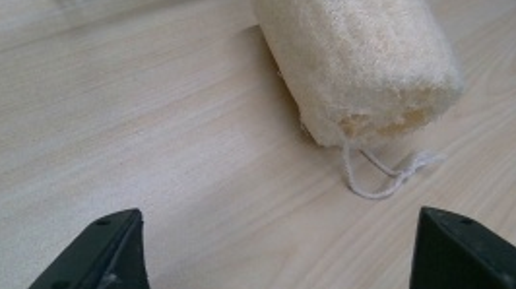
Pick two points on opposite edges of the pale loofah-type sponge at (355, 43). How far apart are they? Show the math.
True size ≈ 5.7 cm
Opposite edges: (284, 76), (429, 11)
Size in the image = √((429 - 284)² + (76 - 11)²) = 159 px
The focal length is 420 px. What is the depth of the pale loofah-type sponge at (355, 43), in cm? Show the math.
Distance from the camera = focal length · true size / size in the image = 420 · 5.7 / 159 = 15.1 cm
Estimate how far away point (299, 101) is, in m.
0.17
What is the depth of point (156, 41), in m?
0.18
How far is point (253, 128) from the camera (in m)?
0.18
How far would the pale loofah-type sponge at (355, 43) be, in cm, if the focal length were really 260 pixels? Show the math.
Distance from the camera = focal length · true size / size in the image = 260 · 5.7 / 159 = 9.3 cm
